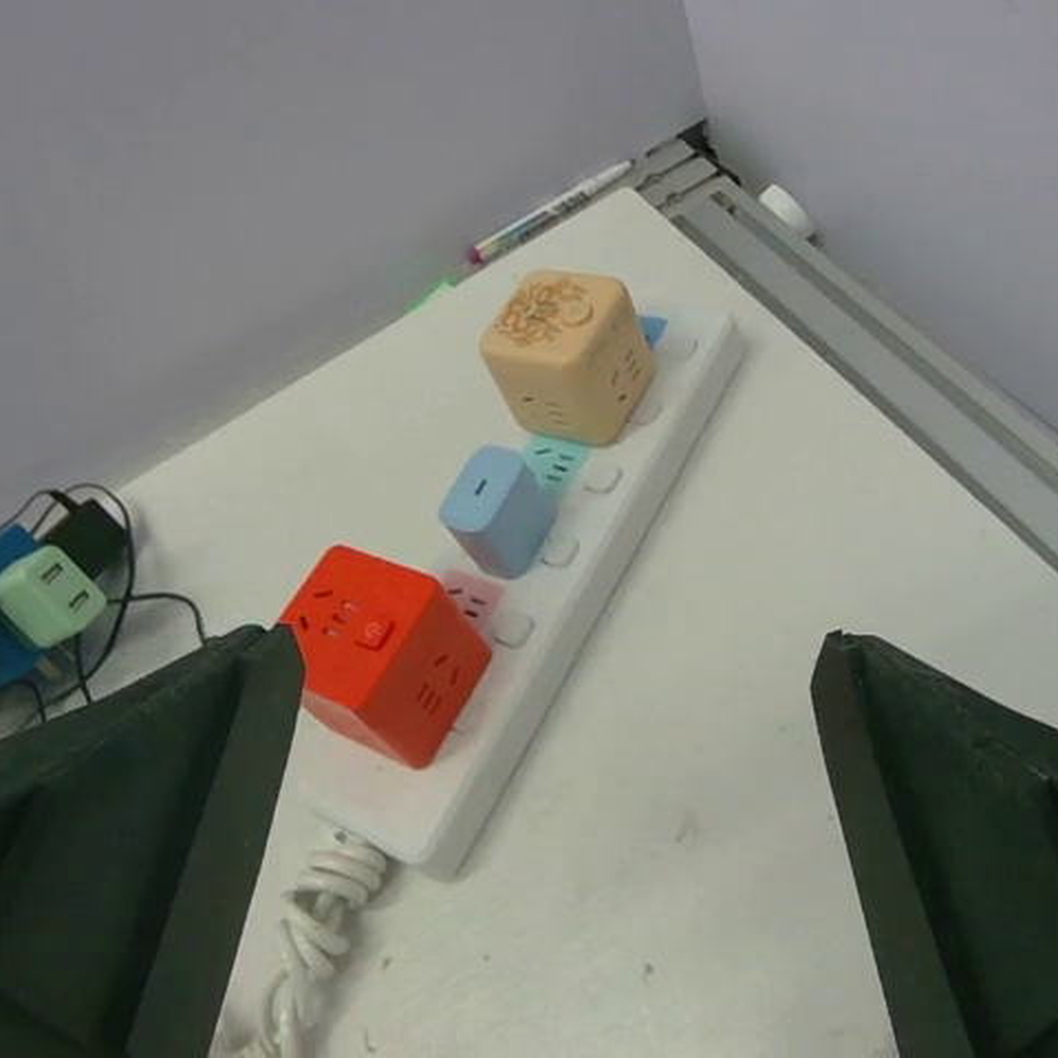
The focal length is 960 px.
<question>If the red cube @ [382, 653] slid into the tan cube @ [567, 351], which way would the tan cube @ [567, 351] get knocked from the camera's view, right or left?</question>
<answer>right</answer>
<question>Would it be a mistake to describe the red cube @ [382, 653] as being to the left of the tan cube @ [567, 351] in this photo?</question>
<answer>no</answer>
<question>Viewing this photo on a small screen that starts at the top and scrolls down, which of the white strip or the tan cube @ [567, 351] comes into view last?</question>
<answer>the white strip</answer>
